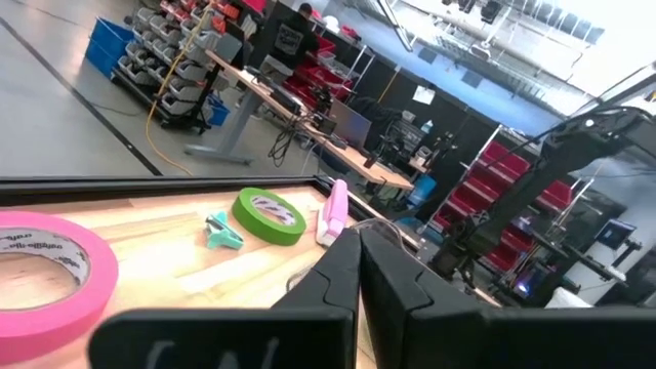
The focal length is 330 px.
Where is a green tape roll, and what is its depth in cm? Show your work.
Position in the image: (281, 232)
Edge pixels: (237, 199), (301, 235)
Size in the image = √((301 - 237)² + (235 - 199)²) = 73 px
True size ≈ 11.2 cm
Distance = focal length · true size / size in the image = 330 · 11.2 / 73 = 50.6 cm
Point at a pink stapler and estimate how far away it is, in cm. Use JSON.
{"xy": [333, 214], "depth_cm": 59.5}
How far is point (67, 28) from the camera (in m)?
3.684
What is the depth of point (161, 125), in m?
2.913
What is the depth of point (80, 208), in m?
0.341
